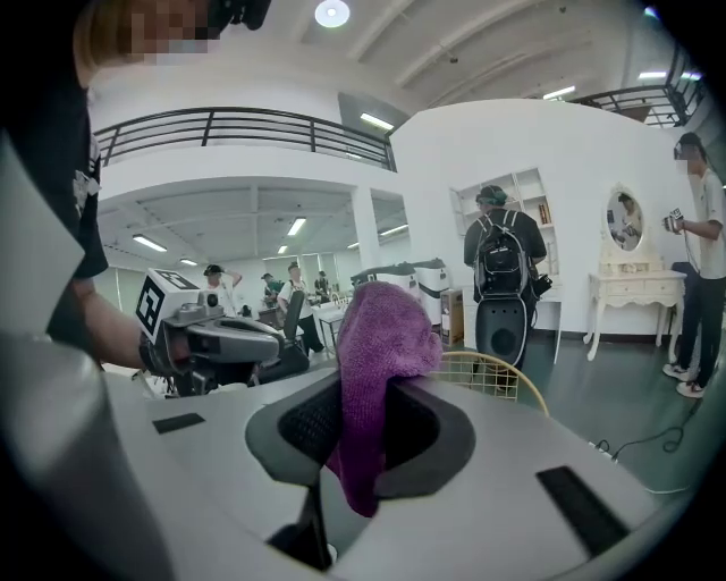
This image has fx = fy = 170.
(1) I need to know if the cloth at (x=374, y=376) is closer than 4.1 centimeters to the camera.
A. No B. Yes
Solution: A
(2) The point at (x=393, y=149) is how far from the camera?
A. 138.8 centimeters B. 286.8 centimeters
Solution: B
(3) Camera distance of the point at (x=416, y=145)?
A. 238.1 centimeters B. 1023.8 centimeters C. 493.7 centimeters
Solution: A
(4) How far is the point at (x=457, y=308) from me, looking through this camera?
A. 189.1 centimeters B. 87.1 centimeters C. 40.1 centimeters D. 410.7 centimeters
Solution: A
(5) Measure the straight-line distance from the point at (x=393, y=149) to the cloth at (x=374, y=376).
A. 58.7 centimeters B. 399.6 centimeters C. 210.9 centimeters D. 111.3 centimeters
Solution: B
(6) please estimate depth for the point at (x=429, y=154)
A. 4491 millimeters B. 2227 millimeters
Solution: B
